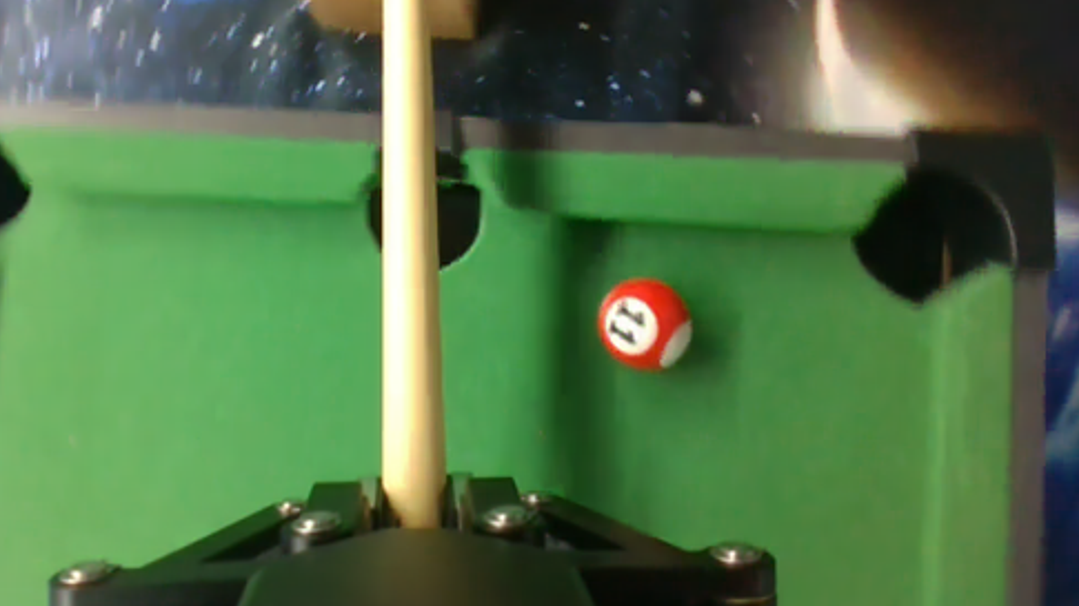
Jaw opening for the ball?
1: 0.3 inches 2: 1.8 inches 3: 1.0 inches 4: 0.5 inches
3
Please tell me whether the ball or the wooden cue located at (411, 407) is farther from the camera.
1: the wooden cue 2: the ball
2
